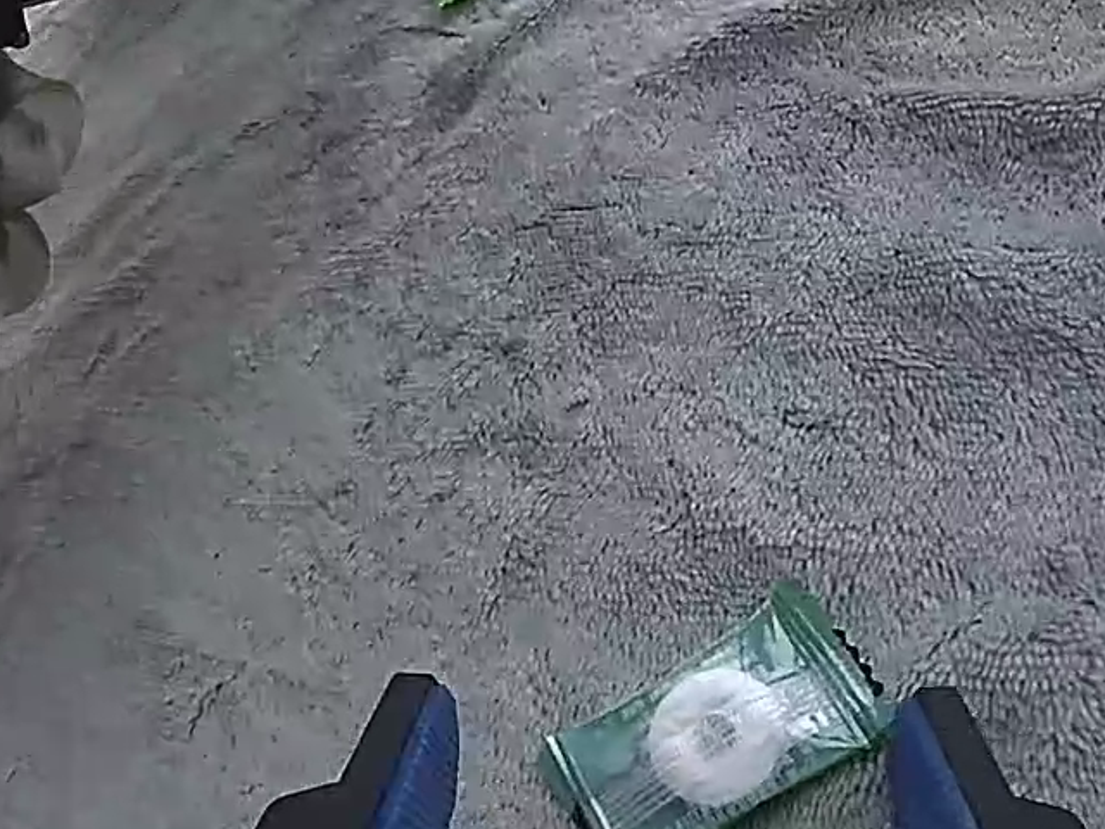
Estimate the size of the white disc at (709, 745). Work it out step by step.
Actual size ≈ 1.9 cm
Endpoints: (668, 791), (766, 684)
Size in pixels = √((766 − 668)² + (791 − 684)²) = 145 px
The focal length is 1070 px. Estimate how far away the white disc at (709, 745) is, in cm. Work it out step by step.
Depth = focal length × actual size ÷ size in pixels = 1070 × 1.9 ÷ 145 = 14.0 cm
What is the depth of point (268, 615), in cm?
17.4
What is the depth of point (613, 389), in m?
0.165
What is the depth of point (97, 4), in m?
0.339
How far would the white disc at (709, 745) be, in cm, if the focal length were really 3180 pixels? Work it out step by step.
Depth = focal length × actual size ÷ size in pixels = 3180 × 1.9 ÷ 145 = 41.7 cm
